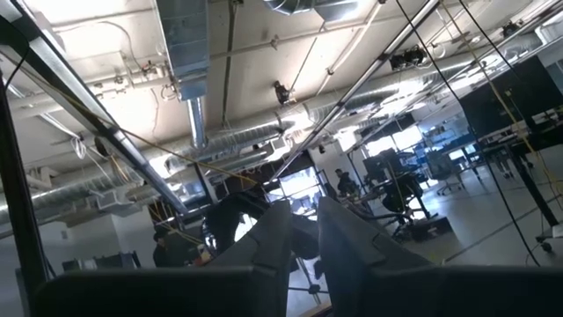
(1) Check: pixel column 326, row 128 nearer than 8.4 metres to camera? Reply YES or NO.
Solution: YES
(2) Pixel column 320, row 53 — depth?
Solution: Close to 3.73 metres.
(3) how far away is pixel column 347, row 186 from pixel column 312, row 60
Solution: I'd say 2.18 metres.
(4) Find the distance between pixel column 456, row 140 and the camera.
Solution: About 4.54 metres from the camera.
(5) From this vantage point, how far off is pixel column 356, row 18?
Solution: Approximately 3.32 metres.
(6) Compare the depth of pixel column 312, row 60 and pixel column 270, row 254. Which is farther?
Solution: I'd go with pixel column 312, row 60.
